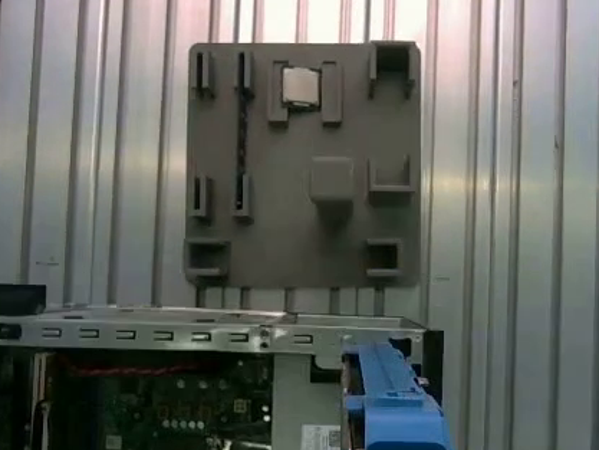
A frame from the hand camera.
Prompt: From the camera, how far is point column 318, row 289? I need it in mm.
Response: approx. 507 mm

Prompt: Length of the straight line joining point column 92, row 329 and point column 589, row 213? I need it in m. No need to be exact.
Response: approx. 0.42 m

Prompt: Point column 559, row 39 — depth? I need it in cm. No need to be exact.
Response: approx. 52 cm

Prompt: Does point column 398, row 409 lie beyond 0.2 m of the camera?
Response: no

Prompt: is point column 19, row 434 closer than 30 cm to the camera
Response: no

